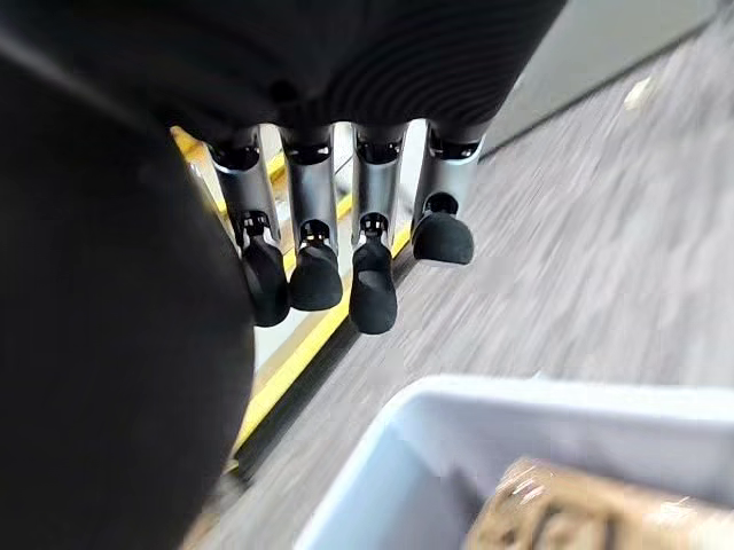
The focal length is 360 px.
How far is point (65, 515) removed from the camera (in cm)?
5.5

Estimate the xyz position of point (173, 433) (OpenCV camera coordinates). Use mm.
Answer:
(-34, 28, 71)

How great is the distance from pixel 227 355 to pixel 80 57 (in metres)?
0.057

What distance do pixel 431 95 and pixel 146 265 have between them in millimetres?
61

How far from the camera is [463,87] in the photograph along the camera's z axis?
0.067 metres

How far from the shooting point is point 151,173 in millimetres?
64

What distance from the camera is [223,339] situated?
0.079 metres

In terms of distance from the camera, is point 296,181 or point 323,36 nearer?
point 323,36

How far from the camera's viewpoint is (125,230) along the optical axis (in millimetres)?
62

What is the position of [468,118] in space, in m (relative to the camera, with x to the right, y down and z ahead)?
(0.025, -0.036, 0.076)

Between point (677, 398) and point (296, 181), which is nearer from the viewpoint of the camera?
point (296, 181)

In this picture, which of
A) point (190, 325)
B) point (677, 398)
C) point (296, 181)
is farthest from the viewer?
point (677, 398)

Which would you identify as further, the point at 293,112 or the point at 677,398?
the point at 677,398

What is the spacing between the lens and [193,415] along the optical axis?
0.074 m

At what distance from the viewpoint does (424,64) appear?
6.1 centimetres

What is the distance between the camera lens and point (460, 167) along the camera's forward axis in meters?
0.110

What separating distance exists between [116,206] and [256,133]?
0.042 m

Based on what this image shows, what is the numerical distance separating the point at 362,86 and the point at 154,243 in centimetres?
4.6

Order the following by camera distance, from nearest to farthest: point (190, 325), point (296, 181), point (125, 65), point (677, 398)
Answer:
point (125, 65) → point (190, 325) → point (296, 181) → point (677, 398)

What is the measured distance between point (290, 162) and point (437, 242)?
0.053 m

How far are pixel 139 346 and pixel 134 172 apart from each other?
3.0cm

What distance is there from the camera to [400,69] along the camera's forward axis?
2.42 inches

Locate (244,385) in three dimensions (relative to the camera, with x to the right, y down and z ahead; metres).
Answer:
(-0.025, 0.023, 0.088)
